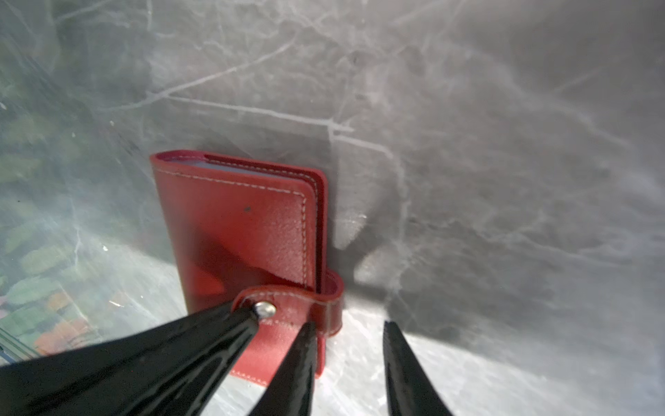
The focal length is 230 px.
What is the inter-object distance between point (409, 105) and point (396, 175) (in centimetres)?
2.1

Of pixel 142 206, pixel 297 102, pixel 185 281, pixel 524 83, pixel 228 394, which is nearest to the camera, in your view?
pixel 524 83

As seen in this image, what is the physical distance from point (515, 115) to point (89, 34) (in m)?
0.176

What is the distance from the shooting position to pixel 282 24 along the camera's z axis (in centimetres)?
7.7

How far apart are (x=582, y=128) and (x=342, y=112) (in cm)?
6.6

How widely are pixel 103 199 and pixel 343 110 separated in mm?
167

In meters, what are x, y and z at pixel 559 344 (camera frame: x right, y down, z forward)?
(0.073, 0.047, 0.080)

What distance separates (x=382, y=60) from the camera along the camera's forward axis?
7.1cm

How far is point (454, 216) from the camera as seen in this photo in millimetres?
78

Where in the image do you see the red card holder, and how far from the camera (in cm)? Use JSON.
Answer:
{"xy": [234, 223], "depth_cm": 8.6}

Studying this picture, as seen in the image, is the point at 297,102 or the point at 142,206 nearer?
the point at 297,102

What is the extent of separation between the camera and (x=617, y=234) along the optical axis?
0.214 feet

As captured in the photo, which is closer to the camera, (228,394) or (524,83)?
(524,83)

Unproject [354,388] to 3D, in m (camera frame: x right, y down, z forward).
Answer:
(0.003, 0.092, 0.122)

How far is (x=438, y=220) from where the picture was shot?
0.263 ft

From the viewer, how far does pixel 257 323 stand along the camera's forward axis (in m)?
0.096

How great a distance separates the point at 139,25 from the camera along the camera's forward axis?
3.77 inches

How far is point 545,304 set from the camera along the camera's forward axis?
0.254ft
